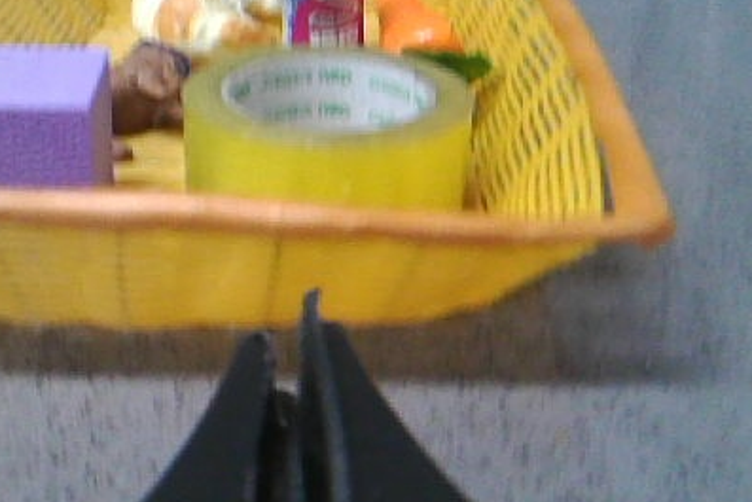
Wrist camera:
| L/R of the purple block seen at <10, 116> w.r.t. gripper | Left. |
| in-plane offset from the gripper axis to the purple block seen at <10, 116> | Left 9.8cm; down 3.4cm. |
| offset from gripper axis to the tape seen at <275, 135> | Left 0.5cm; down 3.7cm. |
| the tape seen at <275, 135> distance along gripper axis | 20.1cm. |
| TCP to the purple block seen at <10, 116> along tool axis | 21.3cm. |
